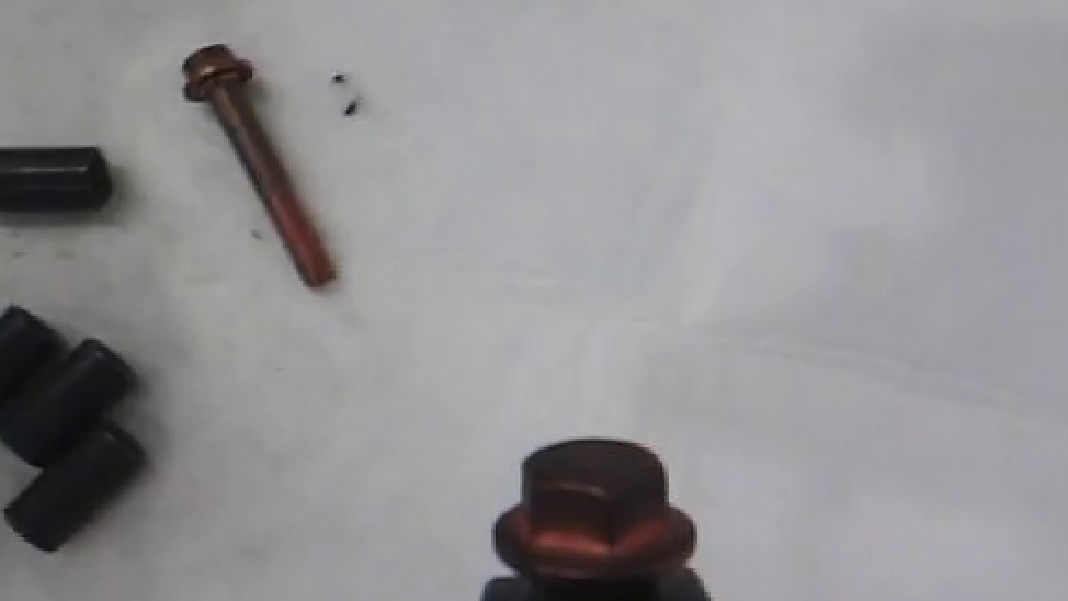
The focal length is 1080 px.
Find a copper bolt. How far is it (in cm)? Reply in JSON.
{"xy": [216, 73], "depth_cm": 29.1}
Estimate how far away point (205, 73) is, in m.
0.290
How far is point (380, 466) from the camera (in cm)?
29.3
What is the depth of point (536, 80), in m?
0.305
